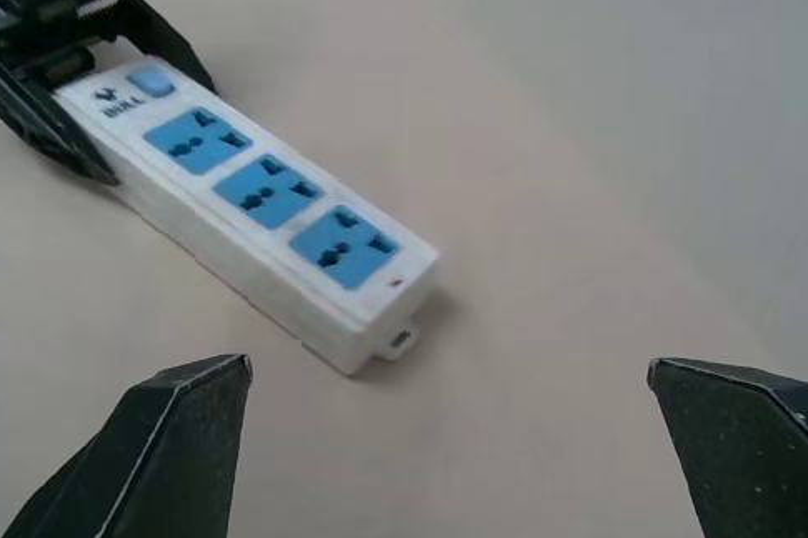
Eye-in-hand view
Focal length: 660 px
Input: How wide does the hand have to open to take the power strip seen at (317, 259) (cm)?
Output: 6.2 centimetres
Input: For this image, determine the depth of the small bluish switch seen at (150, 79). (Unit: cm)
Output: 30.0 centimetres
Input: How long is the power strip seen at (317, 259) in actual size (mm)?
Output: 189 millimetres
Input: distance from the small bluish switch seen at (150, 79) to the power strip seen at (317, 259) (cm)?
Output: 12.6 centimetres
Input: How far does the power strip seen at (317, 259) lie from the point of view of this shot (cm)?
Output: 25.8 centimetres
